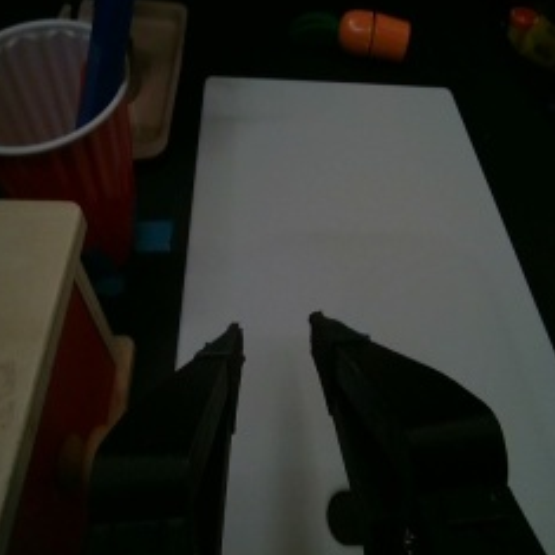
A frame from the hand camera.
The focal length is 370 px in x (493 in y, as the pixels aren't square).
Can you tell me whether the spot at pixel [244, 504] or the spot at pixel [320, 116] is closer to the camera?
The spot at pixel [244, 504]

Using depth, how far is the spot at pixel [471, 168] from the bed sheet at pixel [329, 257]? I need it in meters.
Bed sheet not found

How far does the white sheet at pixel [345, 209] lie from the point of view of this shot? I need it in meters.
About 0.316 m

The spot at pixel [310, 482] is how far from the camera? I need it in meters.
About 0.221 m

